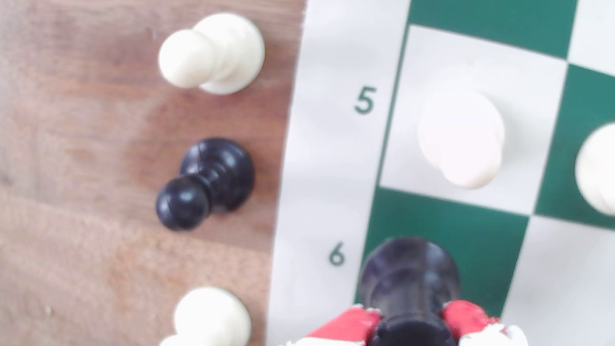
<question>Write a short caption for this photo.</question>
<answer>Gripper holding a dark chess piece</answer>
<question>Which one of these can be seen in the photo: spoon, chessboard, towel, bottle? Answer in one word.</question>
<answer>Chessboard</answer>
<question>Along the viewing direction, how far away is the spot at pixel (480, 76) (centimetres)? Leave out the unit.</question>
<answer>12.5</answer>
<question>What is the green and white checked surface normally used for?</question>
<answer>It is used for playing chess.</answer>
<question>Quick one: depth of the cream pawn @ (210, 52) (centimetres)? Leave out the unit.</question>
<answer>11.0</answer>
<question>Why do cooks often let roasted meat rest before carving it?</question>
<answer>Resting helps the meat keep more of its juices when it is cut.</answer>
